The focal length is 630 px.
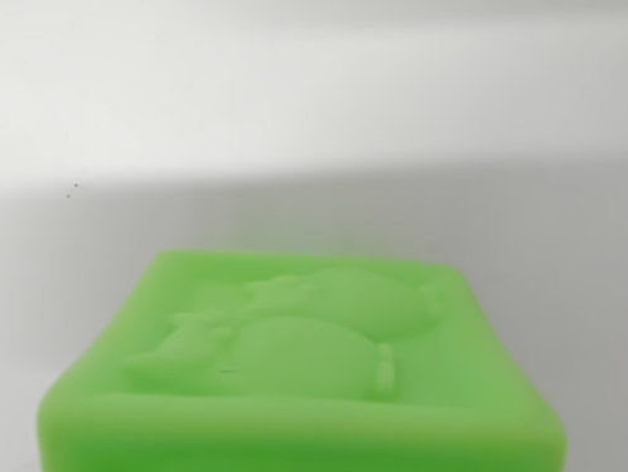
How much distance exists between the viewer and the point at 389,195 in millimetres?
124

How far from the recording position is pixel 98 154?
0.122 metres

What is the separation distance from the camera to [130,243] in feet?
0.417

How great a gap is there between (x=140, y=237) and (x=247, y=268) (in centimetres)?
4.3

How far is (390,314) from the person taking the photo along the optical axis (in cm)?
8.4

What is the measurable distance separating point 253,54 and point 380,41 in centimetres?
2.3

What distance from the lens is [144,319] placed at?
7.8cm

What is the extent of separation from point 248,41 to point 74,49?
3.2cm

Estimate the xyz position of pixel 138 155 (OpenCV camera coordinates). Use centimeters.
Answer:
(-3.4, -1.5, 12.2)

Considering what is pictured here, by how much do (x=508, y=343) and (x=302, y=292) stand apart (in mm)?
64

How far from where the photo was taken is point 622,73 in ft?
0.388

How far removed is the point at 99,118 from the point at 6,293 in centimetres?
4.2

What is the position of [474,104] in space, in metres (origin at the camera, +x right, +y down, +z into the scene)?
(0.030, -0.025, 0.120)

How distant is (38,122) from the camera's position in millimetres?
121

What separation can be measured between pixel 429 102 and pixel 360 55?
0.61 inches

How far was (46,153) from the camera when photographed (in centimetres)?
12.3

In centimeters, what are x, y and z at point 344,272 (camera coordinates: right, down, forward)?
(0.4, 0.5, 9.2)

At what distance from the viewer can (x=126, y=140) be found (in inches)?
4.79
